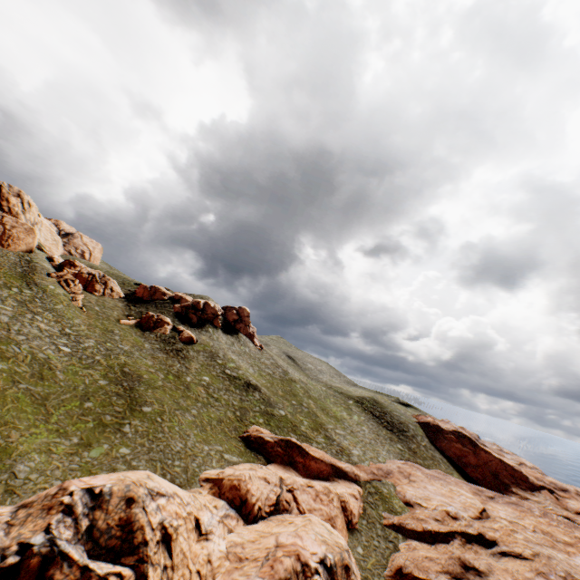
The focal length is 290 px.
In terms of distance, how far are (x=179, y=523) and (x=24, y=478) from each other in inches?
518

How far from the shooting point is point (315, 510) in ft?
103

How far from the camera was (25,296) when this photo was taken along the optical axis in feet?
143

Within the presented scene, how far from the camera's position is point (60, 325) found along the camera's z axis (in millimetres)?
43438

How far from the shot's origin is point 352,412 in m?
65.6

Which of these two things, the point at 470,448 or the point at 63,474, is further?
the point at 470,448

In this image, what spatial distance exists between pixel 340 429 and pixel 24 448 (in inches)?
1816

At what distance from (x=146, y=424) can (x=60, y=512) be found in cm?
1764

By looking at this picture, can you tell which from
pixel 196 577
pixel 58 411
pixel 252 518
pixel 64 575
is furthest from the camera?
pixel 58 411

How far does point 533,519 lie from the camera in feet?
149

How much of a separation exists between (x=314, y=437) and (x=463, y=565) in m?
24.0

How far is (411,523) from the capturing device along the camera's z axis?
35.8 m

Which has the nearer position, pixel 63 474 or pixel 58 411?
pixel 63 474

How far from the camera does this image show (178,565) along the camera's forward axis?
747 inches

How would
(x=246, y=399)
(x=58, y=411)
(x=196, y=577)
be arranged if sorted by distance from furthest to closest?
(x=246, y=399)
(x=58, y=411)
(x=196, y=577)

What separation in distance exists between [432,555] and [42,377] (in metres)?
47.3

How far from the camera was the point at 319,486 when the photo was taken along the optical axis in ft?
112

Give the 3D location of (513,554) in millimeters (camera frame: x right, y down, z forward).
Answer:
(24915, 29463, 32344)

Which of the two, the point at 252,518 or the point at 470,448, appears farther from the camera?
the point at 470,448

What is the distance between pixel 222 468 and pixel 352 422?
35027 millimetres

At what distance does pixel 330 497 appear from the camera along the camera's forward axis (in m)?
33.4

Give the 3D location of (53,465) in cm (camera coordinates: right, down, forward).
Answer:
(-2003, 1482, 2452)

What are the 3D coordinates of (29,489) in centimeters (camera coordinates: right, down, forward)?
(-1974, 1514, 2197)
